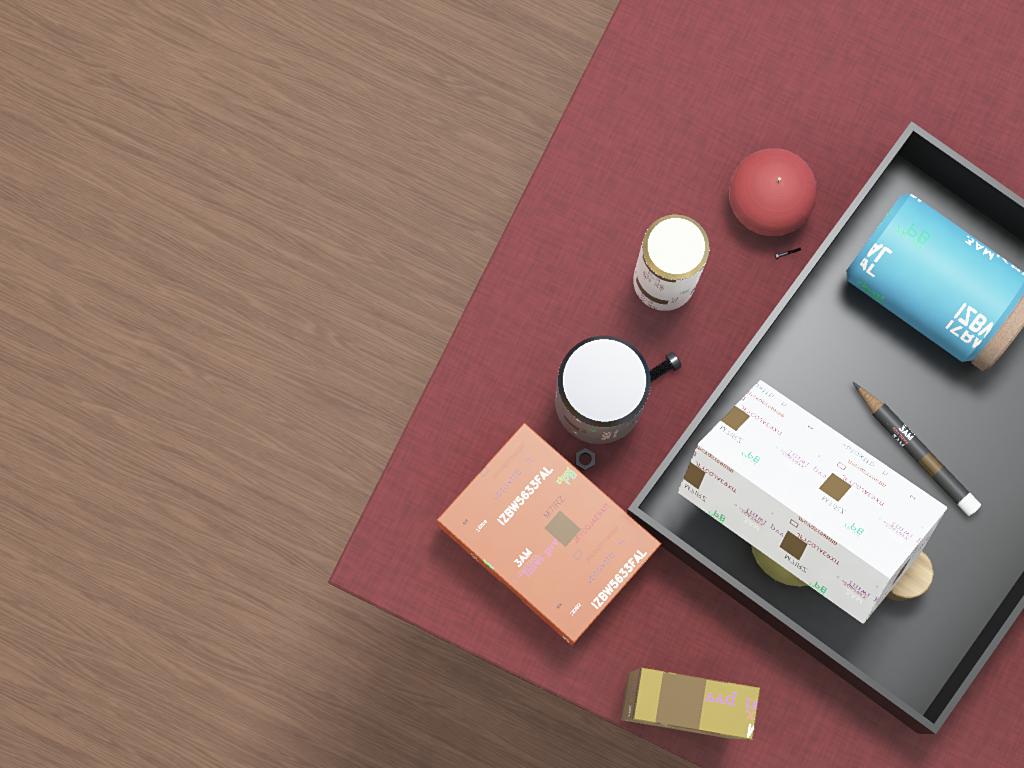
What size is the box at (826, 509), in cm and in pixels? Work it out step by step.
True span ≈ 18.3 cm
Edges: (712, 429), (908, 567)
Span in pixels = √((908 − 712)² + (567 − 429)²) = 240 px
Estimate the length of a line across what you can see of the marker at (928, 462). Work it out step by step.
True span ≈ 14.7 cm
Edges: (853, 382), (975, 511)
Span in pixels = √((975 − 853)² + (511 − 382)²) = 178 px
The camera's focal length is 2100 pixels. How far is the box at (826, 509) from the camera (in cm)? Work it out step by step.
Distance from the camera = focal length × true span ÷ span in pixels = 2100 × 18.3 ÷ 240 = 160.1 cm
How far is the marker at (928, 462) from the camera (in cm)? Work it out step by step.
Distance from the camera = focal length × true span ÷ span in pixels = 2100 × 14.7 ÷ 178 = 173.4 cm
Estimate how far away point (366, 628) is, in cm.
246.1
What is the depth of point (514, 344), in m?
1.782
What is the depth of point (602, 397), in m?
1.663
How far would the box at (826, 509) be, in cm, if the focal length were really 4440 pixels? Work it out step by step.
Distance from the camera = focal length × true span ÷ span in pixels = 4440 × 18.3 ÷ 240 = 338.6 cm
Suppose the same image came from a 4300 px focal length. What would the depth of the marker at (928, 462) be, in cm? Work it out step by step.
Distance from the camera = focal length × true span ÷ span in pixels = 4300 × 14.7 ÷ 178 = 355.1 cm
